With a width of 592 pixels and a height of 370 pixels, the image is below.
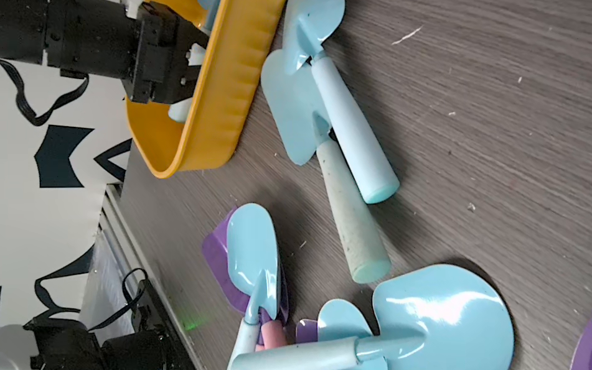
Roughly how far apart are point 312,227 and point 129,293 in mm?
405

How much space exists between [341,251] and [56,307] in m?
0.674

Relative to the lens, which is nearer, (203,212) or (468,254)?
(468,254)

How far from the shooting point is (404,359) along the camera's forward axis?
261 millimetres

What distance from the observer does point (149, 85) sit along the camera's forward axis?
1.135ft

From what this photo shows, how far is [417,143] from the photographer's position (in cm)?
26.2

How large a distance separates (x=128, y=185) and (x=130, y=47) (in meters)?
0.357

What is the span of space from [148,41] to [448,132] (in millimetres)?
232

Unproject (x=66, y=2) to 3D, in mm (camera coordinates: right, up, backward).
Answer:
(-165, 125, -320)

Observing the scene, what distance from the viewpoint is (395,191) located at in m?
0.276

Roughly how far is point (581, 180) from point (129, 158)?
61.7cm

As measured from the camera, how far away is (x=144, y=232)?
0.623m

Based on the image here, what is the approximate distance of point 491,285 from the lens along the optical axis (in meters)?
0.224

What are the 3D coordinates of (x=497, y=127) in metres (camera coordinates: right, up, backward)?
(0.112, 0.030, -0.219)

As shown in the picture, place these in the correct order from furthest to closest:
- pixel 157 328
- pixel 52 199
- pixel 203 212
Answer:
pixel 52 199 > pixel 157 328 > pixel 203 212

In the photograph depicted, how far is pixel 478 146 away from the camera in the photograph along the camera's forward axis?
22.8 cm

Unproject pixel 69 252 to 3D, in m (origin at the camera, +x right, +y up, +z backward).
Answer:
(-0.374, -0.102, -0.763)

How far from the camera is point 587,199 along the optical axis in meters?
0.185

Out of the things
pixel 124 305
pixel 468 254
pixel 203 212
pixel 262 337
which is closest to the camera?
pixel 468 254

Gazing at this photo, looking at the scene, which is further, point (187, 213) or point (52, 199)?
point (52, 199)

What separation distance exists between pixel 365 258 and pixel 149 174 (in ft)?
1.424

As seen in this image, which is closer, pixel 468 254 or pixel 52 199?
pixel 468 254

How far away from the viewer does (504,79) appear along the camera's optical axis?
21.6 centimetres
